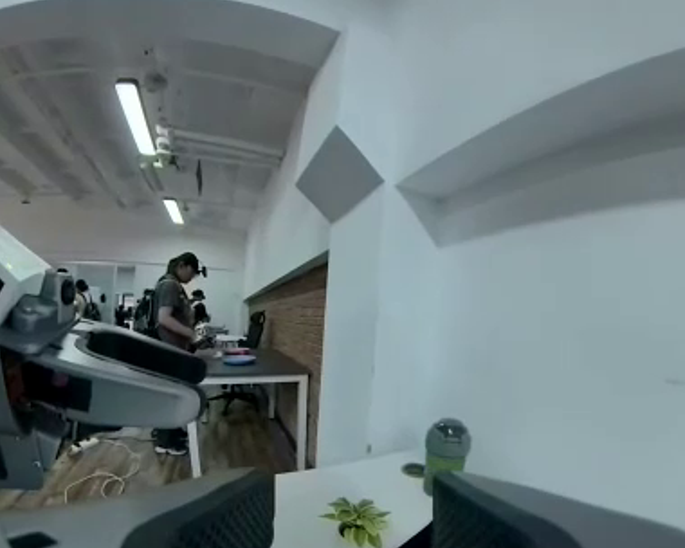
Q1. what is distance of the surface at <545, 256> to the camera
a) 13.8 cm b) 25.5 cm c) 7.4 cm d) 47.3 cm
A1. d) 47.3 cm

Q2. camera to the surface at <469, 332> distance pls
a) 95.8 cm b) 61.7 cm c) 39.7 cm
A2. b) 61.7 cm

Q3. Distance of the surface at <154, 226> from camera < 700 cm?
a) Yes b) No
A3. a) Yes

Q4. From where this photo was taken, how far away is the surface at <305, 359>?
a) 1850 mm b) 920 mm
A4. a) 1850 mm

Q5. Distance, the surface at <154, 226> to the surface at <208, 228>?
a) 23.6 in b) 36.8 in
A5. b) 36.8 in

